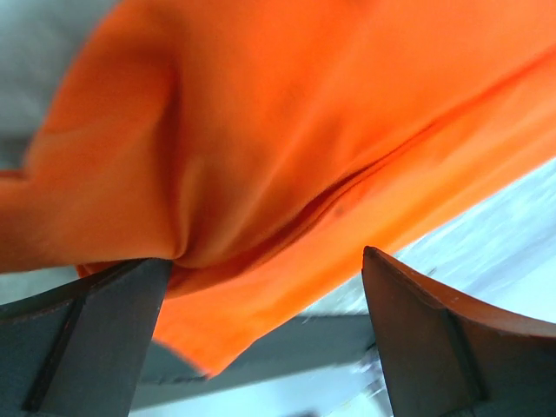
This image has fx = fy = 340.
Is the orange t-shirt seen at (287, 130) out past 6 inches from the camera? (yes/no)
No
Tell me the distance between the spot at pixel (521, 54) and the orange t-shirt seen at (287, 130). No need to be exact. Spell it out.
Five inches
Of the two, the spot at pixel (469, 213) and the spot at pixel (279, 311), which is closest to the camera?
The spot at pixel (279, 311)
Is the gap between the camera and the spot at pixel (273, 261) smaller than 12 inches? (yes/no)
Yes
